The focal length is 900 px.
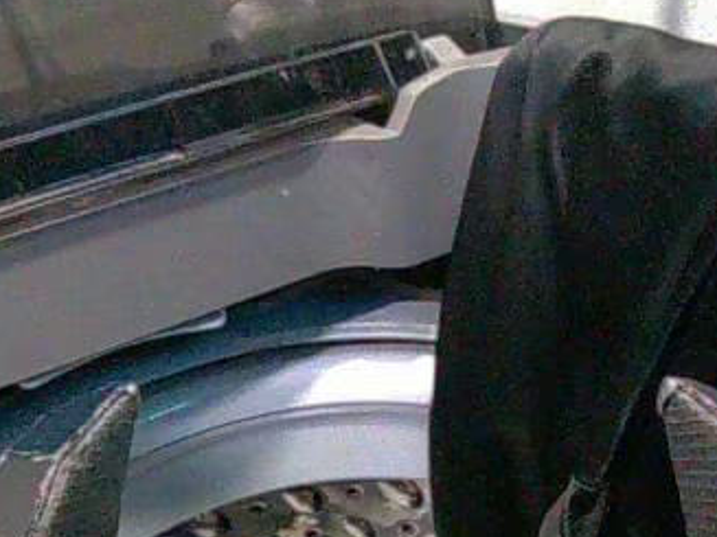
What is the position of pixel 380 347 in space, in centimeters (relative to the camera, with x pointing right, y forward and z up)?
(1.2, 45.4, -4.0)

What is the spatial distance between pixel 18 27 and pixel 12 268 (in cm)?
9.6

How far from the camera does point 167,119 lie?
1.204 feet

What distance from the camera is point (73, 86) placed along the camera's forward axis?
0.366 metres

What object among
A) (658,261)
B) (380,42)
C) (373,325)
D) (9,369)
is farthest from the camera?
(373,325)

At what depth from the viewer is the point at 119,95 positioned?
374 mm

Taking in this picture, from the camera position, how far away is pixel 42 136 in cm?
34.7

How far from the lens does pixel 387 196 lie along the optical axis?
400mm

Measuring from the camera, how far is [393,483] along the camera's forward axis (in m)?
0.514

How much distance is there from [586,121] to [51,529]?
0.309 m

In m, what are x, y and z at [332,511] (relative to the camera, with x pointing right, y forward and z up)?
(-0.014, 0.524, -0.144)

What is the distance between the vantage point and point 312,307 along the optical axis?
1.473 ft

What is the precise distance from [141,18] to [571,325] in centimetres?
21.5

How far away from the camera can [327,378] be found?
457mm

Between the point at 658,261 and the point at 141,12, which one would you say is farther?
the point at 141,12

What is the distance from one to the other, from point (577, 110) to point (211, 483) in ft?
0.873

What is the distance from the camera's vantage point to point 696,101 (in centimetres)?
31.7

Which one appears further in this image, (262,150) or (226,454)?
(226,454)

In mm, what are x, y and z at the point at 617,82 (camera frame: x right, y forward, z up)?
(97, 347, 70)

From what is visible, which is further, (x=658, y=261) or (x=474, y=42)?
(x=474, y=42)

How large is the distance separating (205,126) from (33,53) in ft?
0.244

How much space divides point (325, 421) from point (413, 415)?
0.046 metres

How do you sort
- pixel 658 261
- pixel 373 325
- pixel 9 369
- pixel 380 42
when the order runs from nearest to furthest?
1. pixel 658 261
2. pixel 9 369
3. pixel 380 42
4. pixel 373 325
